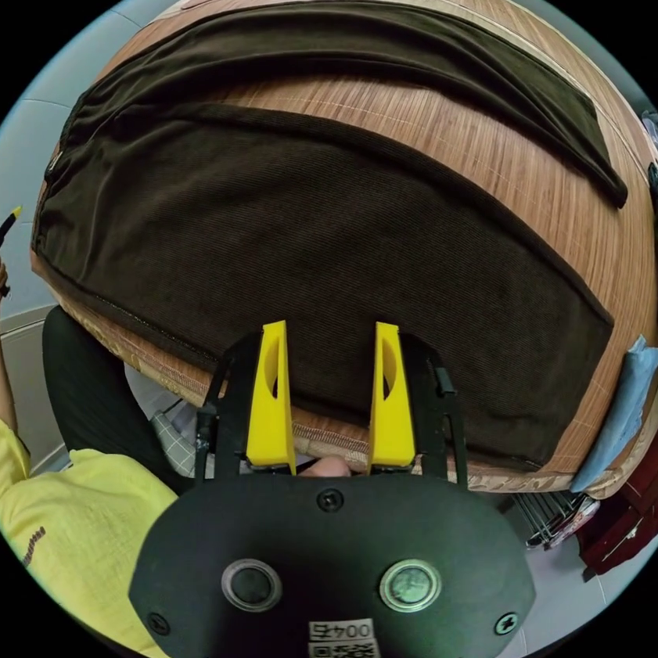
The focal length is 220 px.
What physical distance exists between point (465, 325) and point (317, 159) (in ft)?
0.670

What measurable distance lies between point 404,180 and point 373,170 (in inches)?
1.11

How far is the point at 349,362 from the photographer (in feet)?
0.656

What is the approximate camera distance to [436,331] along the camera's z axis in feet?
0.620

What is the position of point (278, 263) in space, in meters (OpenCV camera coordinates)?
(-0.044, -0.058, 0.185)

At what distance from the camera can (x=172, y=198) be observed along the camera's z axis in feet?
0.579

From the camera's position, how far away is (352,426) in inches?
8.72

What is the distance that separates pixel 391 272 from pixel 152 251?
0.257 metres

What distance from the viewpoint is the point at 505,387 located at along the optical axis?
195 millimetres

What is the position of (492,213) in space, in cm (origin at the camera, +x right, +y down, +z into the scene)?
(15.6, -11.1, 15.8)

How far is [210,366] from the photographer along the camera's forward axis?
0.679 ft

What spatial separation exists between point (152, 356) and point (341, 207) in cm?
27.8

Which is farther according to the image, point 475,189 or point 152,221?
point 152,221

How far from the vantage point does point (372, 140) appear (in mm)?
149

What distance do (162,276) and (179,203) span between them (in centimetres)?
8.2

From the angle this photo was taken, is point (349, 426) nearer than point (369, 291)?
No

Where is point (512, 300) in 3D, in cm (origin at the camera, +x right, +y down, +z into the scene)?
(18.8, -3.0, 17.7)

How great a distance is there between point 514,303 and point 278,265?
0.780 feet

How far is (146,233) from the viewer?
0.188m

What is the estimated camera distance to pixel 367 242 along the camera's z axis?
175mm
